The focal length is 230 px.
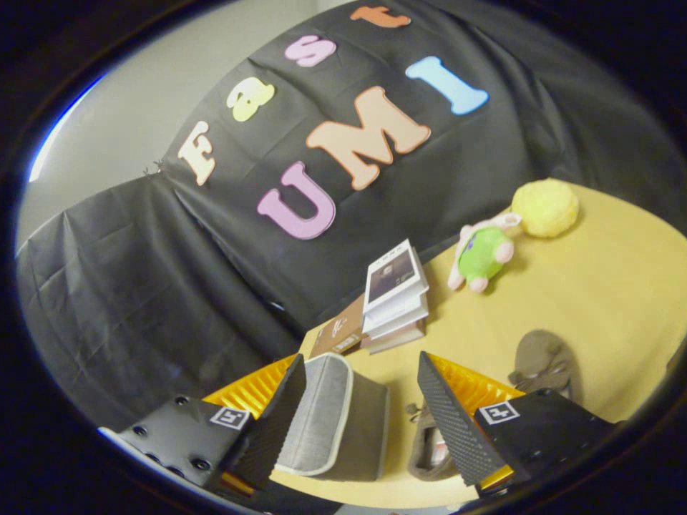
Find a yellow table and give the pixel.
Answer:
(617, 300)

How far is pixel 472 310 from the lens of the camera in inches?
17.62

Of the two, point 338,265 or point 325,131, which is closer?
point 325,131

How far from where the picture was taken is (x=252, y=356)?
2.854ft

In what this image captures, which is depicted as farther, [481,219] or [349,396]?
[481,219]

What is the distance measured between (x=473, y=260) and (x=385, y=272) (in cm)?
27.2

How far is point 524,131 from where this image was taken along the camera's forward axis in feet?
1.774

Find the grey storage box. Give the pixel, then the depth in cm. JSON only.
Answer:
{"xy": [330, 422], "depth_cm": 24.2}

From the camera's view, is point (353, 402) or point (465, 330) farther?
point (465, 330)

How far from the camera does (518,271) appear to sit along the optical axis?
42.6cm

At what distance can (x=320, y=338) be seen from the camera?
0.744 metres

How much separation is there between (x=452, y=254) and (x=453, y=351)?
446mm

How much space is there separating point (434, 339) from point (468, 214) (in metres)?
0.573

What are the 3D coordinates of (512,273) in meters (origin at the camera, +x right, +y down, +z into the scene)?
(0.385, 0.039, 0.436)

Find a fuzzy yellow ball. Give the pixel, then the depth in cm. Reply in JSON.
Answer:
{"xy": [545, 207], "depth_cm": 35.8}

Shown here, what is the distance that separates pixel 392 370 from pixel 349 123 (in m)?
0.903

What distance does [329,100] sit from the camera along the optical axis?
698mm

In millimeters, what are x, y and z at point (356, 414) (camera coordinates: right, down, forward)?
(13, 281, 288)

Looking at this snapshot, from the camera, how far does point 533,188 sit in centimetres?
41.6

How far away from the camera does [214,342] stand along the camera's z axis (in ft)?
2.599

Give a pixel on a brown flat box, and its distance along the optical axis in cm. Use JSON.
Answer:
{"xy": [339, 332], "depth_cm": 64.1}
